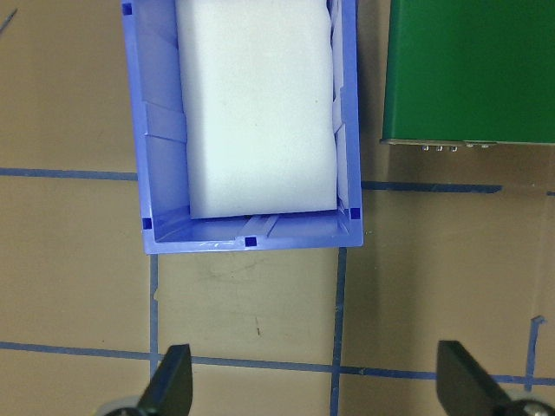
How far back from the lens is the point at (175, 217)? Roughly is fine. 43 centimetres
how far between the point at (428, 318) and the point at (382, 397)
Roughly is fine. 12 centimetres
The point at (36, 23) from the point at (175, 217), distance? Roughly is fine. 32 centimetres
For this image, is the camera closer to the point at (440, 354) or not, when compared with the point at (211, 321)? Yes
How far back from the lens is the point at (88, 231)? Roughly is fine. 52 centimetres
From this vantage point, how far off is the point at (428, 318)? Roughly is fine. 50 centimetres
